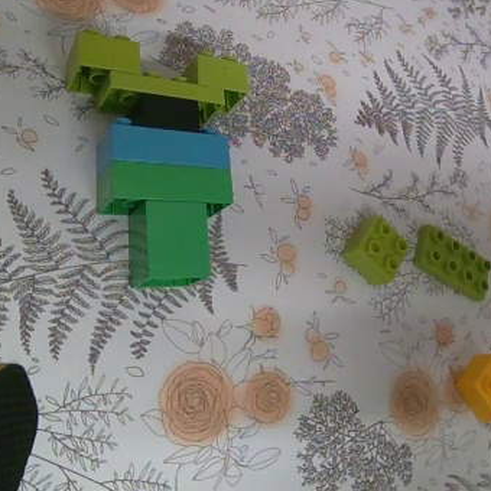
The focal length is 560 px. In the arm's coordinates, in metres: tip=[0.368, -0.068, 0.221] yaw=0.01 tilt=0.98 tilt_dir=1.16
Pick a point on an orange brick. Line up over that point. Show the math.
Orange brick: pixel (487, 386)
Where the gripper would land: (69, 412)
Error right in the picture ≈ 0.254 m
Error up in the picture ≈ 0.015 m
Picture right, in the arm's axes = (cos(yaw), sin(yaw)) = (cos(0.01), sin(0.01)) = (1.000, 0.010)
Picture up, in the arm's axes = (-sin(yaw), cos(yaw)) = (-0.010, 1.000)
Move = error right × picture right + error up × picture up = 0.254 × (1.000, 0.010) + 0.015 × (-0.010, 1.000) = (0.254, 0.018) m
Target = tip + move = (0.368, -0.068) + (0.254, 0.018) = (0.622, -0.050) m
Distance to move = √(0.254² + 0.018²) = 0.255 m
Lined up before the move (within 0.02 m)? 0.255 ≥ 0.02, so no
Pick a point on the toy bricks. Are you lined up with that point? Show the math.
Toy bricks: pixel (163, 163)
Where the gripper would land: (69, 412)
Error right in the picture ≈ 0.022 m
Error up in the picture ≈ 0.115 m
Picture right, in the arm's axes = (cos(yaw), sin(yaw)) = (cos(0.01), sin(0.01)) = (1.000, 0.010)
Picture up, in the arm's axes = (-sin(yaw), cos(yaw)) = (-0.010, 1.000)
Move = error right × picture right + error up × picture up = 0.022 × (1.000, 0.010) + 0.115 × (-0.010, 1.000) = (0.021, 0.115) m
Target = tip + move = (0.368, -0.068) + (0.021, 0.115) = (0.389, 0.047) m
Distance to move = √(0.021² + 0.115²) = 0.117 m
Lined up (within 0.02 m)? 0.117 ≥ 0.02, so no
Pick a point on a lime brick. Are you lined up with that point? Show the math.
Lime brick: pixel (376, 250)
Where the gripper would land: (69, 412)
Error right in the picture ≈ 0.168 m
Error up in the picture ≈ 0.095 m
Picture right, in the arm's axes = (cos(yaw), sin(yaw)) = (cos(0.01), sin(0.01)) = (1.000, 0.010)
Picture up, in the arm's axes = (-sin(yaw), cos(yaw)) = (-0.010, 1.000)
Move = error right × picture right + error up × picture up = 0.168 × (1.000, 0.010) + 0.095 × (-0.010, 1.000) = (0.167, 0.097) m
Target = tip + move = (0.368, -0.068) + (0.167, 0.097) = (0.535, 0.029) m
Distance to move = √(0.167² + 0.097²) = 0.193 m
Lined up (within 0.02 m)? 0.193 ≥ 0.02, so no
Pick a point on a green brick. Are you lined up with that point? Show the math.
Green brick: pixel (452, 262)
Where the gripper would land: (69, 412)
Error right in the picture ≈ 0.240 m
Error up in the picture ≈ 0.098 m
Picture right, in the arm's axes = (cos(yaw), sin(yaw)) = (cos(0.01), sin(0.01)) = (1.000, 0.010)
Picture up, in the arm's axes = (-sin(yaw), cos(yaw)) = (-0.010, 1.000)
Move = error right × picture right + error up × picture up = 0.240 × (1.000, 0.010) + 0.098 × (-0.010, 1.000) = (0.239, 0.100) m
Target = tip + move = (0.368, -0.068) + (0.239, 0.100) = (0.607, 0.032) m
Distance to move = √(0.239² + 0.100²) = 0.259 m
Lined up (within 0.02 m)? 0.259 ≥ 0.02, so no
